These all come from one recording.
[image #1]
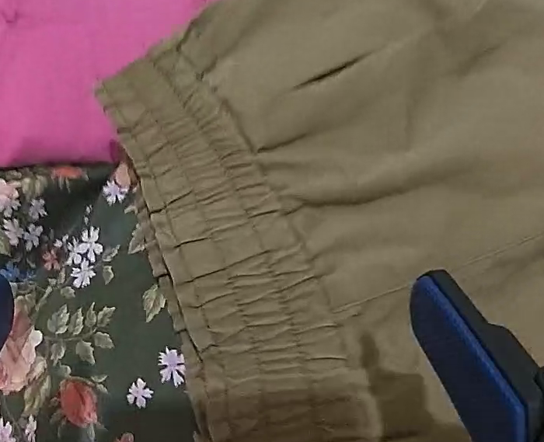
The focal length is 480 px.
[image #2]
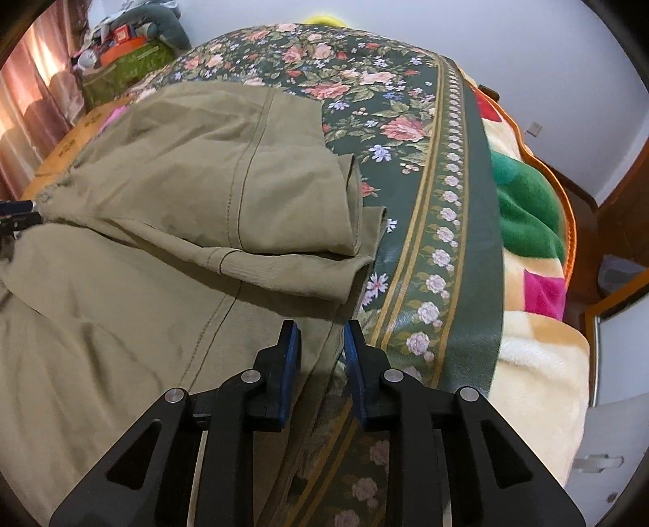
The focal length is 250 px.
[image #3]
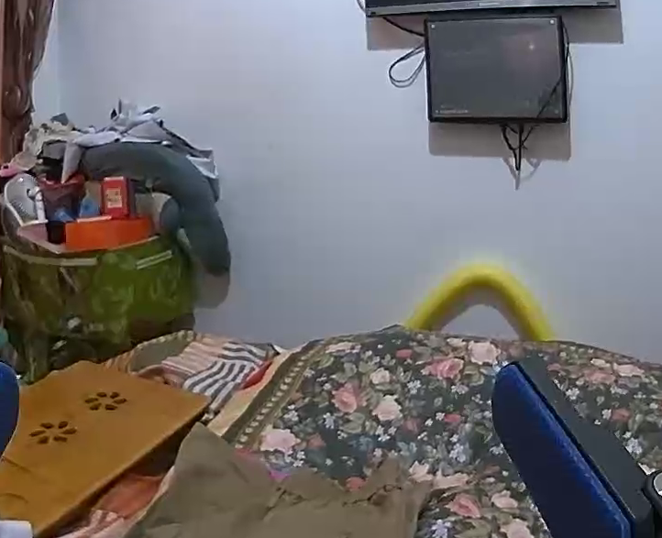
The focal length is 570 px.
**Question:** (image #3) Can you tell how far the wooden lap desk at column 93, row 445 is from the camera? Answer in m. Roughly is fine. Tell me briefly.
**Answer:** Estimated at 0.81 meters.

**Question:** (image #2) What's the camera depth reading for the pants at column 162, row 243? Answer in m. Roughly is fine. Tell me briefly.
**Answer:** Roughly 0.12 meters from the viewpoint.

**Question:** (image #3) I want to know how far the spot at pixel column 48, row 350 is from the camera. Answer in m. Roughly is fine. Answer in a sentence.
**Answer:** The depth is 1.87 meters.

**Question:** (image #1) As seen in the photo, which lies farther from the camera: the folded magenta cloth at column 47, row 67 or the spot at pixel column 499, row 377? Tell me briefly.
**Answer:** Farther: the folded magenta cloth at column 47, row 67

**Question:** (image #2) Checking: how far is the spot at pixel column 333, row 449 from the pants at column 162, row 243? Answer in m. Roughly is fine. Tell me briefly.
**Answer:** roughly 0.14 meters

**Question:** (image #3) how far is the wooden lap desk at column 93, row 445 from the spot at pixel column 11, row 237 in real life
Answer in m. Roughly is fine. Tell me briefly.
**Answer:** Around 1.24 meters.

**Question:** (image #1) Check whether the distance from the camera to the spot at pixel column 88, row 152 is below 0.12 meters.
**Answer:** No.

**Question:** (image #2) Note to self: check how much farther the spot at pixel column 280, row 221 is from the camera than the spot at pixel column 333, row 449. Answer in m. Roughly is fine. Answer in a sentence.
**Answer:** It's 0.04 meters deeper.

